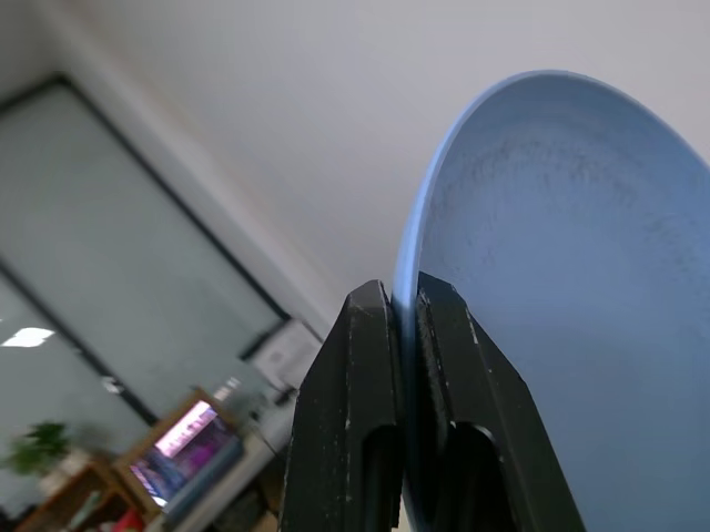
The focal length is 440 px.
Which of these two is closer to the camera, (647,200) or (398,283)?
(398,283)

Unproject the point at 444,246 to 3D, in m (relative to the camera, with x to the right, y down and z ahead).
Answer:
(0.026, -0.005, 0.119)

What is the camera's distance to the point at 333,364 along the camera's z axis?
0.225 feet

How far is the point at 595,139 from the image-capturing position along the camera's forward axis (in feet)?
0.518

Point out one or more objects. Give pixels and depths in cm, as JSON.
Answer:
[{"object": "blue plate", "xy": [576, 311], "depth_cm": 14.5}]

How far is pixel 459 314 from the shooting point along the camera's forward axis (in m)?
0.074

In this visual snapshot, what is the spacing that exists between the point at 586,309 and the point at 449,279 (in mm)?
62

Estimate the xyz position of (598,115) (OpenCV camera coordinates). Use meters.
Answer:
(0.088, -0.053, 0.154)

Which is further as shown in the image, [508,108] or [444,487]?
[508,108]

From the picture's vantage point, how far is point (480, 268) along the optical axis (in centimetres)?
12.8

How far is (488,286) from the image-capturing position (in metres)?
0.128

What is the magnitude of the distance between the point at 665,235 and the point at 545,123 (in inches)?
3.02

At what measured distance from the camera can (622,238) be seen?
6.55 inches

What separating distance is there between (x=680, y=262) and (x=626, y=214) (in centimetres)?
3.1

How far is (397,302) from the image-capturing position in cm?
8.0

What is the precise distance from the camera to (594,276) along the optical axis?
155 millimetres

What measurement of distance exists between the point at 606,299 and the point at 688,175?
0.065 m

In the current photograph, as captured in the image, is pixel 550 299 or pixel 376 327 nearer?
pixel 376 327
